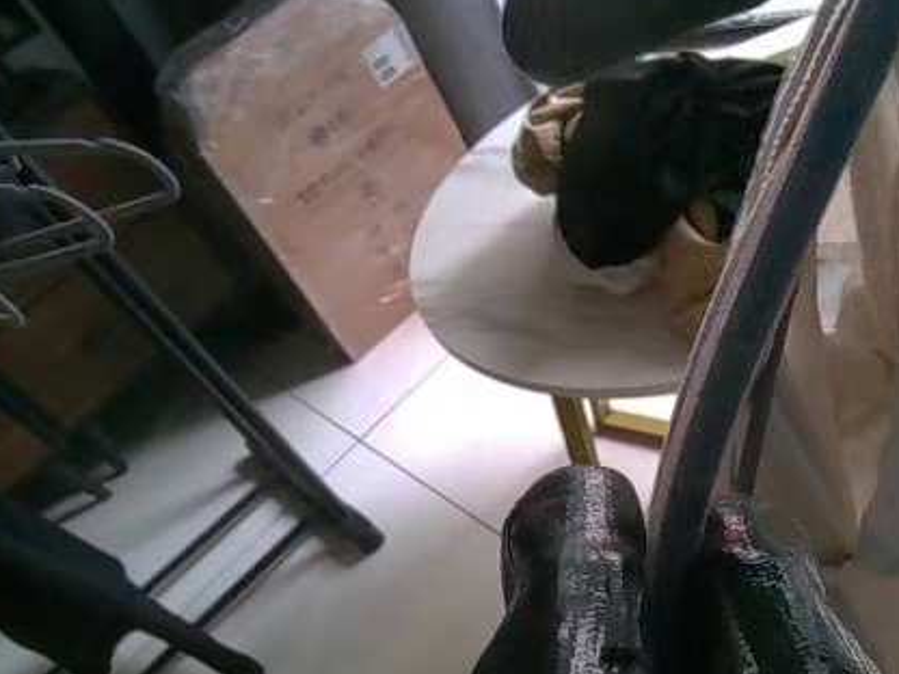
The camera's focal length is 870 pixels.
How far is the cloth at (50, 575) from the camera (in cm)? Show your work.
Real size ≈ 11.9 cm
Endpoints: (13, 637), (74, 536)
Size in pixels = √((74 − 13)² + (637 − 536)²) = 118 px
Depth = focal length × real size / size in pixels = 870 × 11.9 / 118 = 87.7 cm
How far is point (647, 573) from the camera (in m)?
0.076
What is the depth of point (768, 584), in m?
0.070
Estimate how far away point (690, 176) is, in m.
0.641
